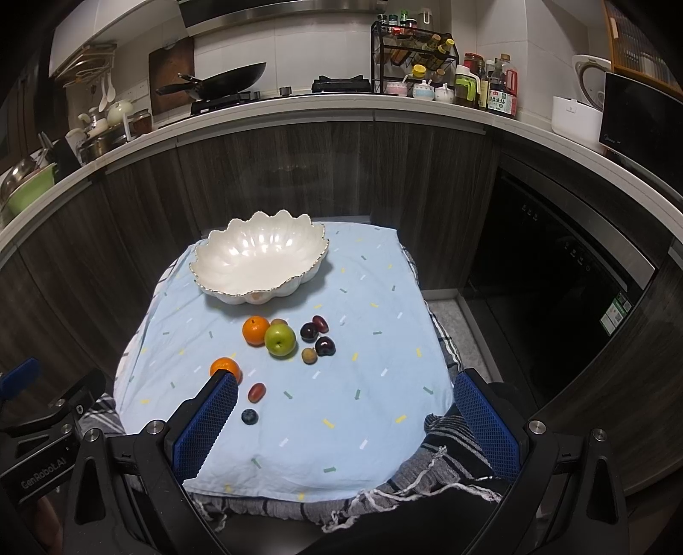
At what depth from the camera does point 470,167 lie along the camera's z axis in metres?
0.704

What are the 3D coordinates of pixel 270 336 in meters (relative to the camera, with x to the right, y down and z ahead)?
(-0.106, 0.060, 0.364)

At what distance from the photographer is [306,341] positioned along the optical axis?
403mm

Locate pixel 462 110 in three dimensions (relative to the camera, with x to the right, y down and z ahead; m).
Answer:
(0.331, -0.519, 0.556)

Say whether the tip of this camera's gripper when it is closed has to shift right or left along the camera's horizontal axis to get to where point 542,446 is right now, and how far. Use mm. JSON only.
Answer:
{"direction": "right", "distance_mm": 57}

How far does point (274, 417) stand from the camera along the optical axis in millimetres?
308

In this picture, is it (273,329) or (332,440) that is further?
(273,329)

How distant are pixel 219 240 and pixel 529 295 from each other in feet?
2.662

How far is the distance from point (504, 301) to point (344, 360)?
63.0cm

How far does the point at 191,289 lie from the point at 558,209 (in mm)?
848

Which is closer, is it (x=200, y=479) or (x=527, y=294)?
(x=200, y=479)

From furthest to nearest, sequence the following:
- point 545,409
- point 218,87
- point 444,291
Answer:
point 444,291
point 218,87
point 545,409

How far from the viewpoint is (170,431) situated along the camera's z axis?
0.204 ft

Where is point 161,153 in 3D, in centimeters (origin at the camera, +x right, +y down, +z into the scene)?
(-56.9, -43.4, 57.9)

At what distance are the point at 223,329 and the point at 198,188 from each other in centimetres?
53.9

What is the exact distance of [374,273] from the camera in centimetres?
52.0

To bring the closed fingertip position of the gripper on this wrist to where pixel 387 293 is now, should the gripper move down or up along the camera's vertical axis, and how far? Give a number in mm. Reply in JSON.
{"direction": "up", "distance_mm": 38}

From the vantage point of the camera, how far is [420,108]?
56.3 centimetres

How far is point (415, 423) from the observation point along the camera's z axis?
0.299 meters

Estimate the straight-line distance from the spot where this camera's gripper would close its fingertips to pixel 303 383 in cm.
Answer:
24.3

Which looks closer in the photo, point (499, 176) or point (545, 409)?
point (545, 409)

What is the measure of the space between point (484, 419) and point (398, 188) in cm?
77.9

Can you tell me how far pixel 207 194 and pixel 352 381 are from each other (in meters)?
0.716

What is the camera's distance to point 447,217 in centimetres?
82.9

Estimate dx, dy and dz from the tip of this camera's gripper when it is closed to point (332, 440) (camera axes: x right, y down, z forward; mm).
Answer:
(-16, 142, 157)

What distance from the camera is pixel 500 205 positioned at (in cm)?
68.4

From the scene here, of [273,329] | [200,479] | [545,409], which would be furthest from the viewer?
[545,409]
